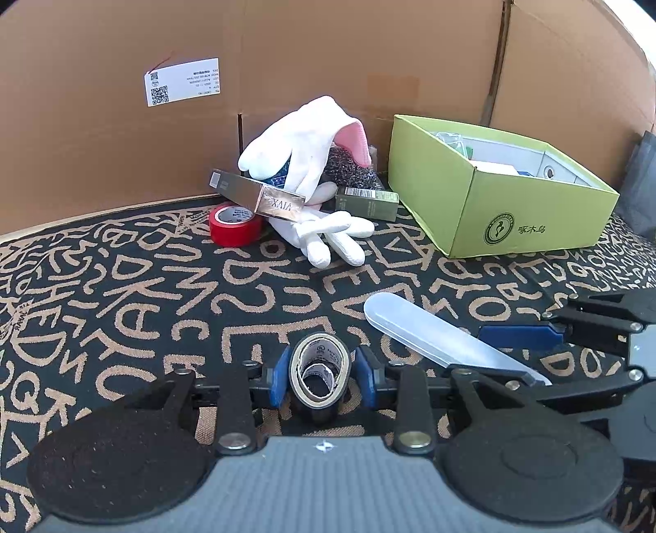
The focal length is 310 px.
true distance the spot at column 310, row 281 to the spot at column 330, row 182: 4.7 inches
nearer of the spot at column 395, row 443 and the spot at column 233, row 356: the spot at column 395, row 443
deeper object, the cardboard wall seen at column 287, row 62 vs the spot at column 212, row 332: the cardboard wall seen at column 287, row 62
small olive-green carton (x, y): column 367, row 203
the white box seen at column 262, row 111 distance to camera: no white box in view
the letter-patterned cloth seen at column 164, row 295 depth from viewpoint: 7.6 inches
